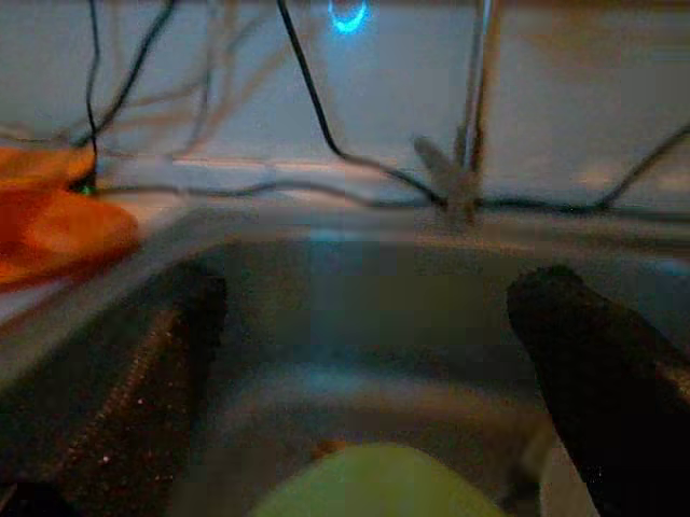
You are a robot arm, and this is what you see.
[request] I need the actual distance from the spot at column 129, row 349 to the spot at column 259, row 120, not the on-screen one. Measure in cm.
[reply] 42.4 centimeters
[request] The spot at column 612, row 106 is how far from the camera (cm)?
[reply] 41.2 centimeters
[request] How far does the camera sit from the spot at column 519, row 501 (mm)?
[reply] 344 millimeters
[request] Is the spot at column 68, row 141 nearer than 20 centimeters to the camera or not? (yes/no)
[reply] no
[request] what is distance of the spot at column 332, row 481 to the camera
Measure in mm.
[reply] 329 millimeters
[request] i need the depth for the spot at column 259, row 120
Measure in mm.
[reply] 454 millimeters
